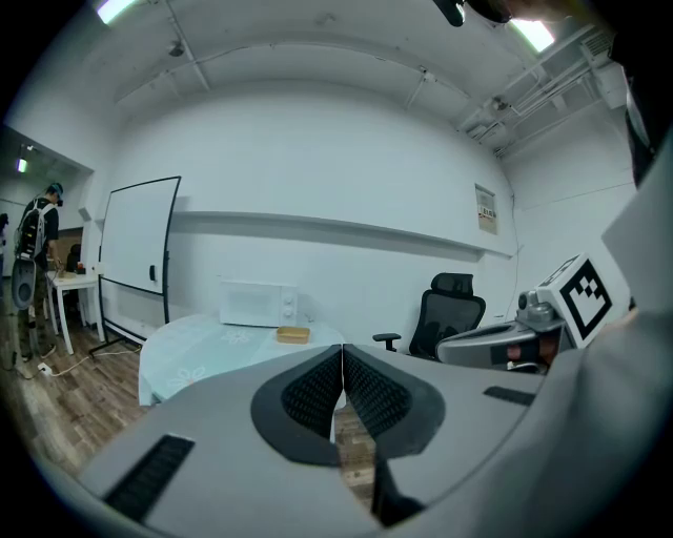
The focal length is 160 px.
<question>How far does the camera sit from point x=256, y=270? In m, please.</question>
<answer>Close to 1.171 meters.</answer>
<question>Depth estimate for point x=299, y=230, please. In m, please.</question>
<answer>It's about 1.220 meters away.</answer>
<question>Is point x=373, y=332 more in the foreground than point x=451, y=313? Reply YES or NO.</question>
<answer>NO</answer>
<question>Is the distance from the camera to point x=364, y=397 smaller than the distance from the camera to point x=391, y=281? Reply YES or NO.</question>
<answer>YES</answer>
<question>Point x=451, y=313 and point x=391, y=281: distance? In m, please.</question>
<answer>It comes to 0.544 meters.</answer>
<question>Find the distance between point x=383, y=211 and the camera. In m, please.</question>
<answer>About 1.161 meters.</answer>
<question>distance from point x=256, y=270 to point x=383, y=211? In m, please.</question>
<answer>~1.095 meters</answer>
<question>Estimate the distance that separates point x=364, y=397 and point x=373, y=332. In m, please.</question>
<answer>Around 1.357 meters, point to point.</answer>
